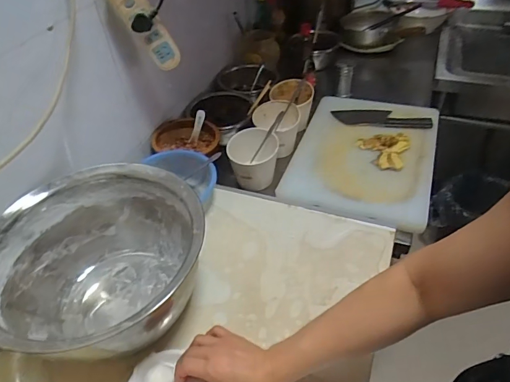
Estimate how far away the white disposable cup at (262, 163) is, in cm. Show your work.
Edges: (252, 127), (252, 191)
Actual span ≈ 14.5 cm
Span in pixels = 191 - 127 = 64 px
Focal length ≈ 400 px
Depth = focal length × actual span / span in pixels = 400 × 14.5 / 64 = 90.6 cm
